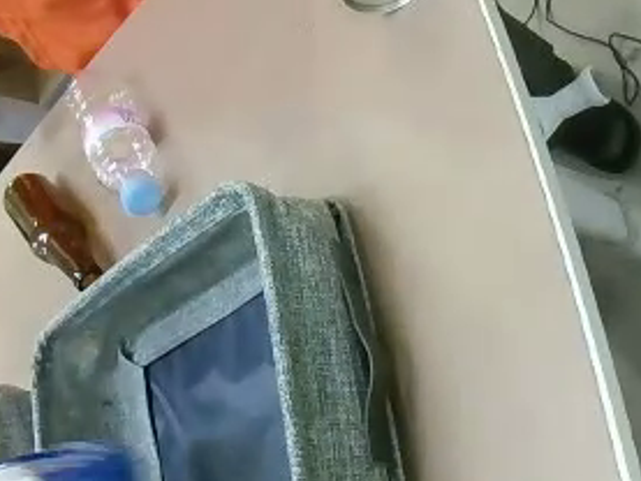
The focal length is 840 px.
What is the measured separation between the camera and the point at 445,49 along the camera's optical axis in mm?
473

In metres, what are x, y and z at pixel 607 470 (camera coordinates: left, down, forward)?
(-0.134, 0.104, 0.359)

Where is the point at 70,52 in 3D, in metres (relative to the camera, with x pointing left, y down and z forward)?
(0.266, -0.207, 0.856)

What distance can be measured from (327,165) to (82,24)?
427 millimetres

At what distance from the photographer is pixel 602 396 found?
36.9 centimetres

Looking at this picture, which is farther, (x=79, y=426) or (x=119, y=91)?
(x=119, y=91)

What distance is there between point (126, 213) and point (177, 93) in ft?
0.375

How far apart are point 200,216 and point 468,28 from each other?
19.0 cm

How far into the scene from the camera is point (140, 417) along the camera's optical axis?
2.073 ft

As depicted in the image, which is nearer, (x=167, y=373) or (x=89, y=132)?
(x=167, y=373)

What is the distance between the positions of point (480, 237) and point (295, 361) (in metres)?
0.118

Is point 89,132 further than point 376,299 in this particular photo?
Yes

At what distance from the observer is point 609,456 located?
14.13 inches

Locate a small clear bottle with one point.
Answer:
[116,144]

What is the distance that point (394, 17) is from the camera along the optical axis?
1.667ft

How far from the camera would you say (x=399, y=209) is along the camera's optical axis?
481mm

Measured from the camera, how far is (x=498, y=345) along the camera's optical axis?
16.34 inches

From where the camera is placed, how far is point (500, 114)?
43.8 cm
